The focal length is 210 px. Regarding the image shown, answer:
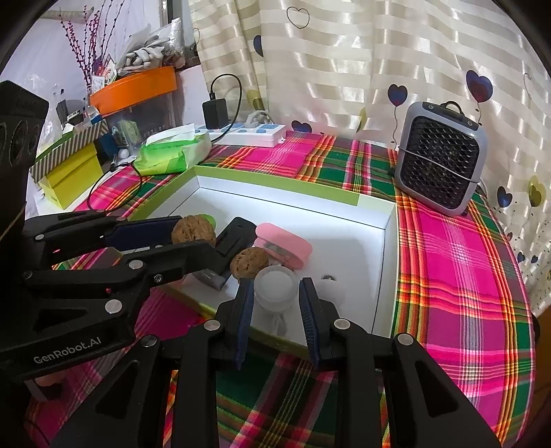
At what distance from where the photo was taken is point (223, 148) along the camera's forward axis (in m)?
0.388

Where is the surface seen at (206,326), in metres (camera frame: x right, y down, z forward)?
(-0.027, 0.038, 0.077)

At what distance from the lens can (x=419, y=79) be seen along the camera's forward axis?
0.778 ft

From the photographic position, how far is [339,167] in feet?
0.993

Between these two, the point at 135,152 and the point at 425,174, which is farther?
the point at 135,152

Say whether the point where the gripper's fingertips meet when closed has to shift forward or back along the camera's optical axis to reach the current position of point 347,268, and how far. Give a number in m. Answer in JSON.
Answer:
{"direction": "forward", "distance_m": 0.040}

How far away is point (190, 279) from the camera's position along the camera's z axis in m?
0.169

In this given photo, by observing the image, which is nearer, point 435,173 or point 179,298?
point 179,298

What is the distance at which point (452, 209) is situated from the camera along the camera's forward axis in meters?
0.196

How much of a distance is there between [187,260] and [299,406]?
111mm

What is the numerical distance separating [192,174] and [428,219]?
0.306m

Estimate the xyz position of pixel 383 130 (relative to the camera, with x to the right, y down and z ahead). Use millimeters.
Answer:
(220, -204, 354)

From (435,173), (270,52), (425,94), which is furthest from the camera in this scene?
(270,52)

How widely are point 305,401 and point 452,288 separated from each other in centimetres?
16.3

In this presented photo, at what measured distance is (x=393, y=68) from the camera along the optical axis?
0.800 ft

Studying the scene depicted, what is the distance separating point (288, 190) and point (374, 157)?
227 mm

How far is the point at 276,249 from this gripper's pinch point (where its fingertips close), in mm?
43

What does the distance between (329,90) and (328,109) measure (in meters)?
0.044

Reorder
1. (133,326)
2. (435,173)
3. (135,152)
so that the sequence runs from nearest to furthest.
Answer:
(133,326)
(435,173)
(135,152)

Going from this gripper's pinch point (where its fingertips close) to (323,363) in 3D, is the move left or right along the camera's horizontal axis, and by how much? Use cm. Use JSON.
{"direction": "right", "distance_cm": 1.7}

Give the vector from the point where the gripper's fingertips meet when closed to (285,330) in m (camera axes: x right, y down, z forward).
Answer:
(0.006, 0.032, 0.006)

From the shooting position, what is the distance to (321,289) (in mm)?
143

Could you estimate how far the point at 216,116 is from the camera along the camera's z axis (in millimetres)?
392

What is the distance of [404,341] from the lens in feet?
0.202

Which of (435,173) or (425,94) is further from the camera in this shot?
(425,94)

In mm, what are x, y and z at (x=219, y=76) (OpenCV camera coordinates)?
(-119, -333, 357)

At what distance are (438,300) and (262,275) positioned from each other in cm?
15.3
